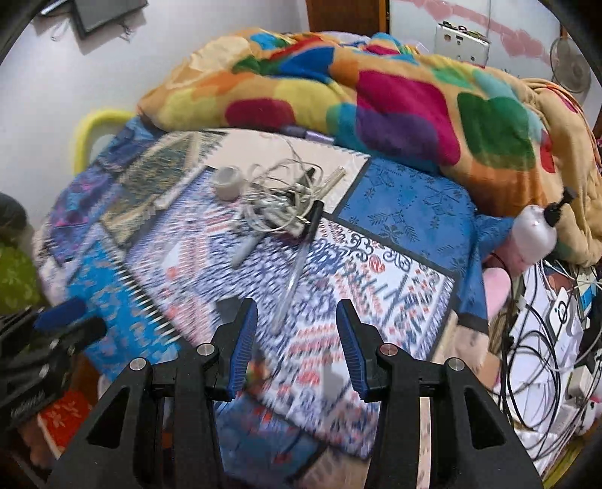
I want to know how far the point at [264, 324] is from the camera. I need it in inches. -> Approximately 7.1 inches.
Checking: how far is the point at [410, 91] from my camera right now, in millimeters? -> Roughly 244 millimeters.
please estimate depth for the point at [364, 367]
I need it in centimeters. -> I'd estimate 7.0 centimeters.
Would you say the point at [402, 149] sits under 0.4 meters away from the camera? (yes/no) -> Yes
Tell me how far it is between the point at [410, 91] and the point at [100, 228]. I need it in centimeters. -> approx 52.0 centimeters
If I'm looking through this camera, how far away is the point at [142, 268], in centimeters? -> 22.5 centimeters from the camera.
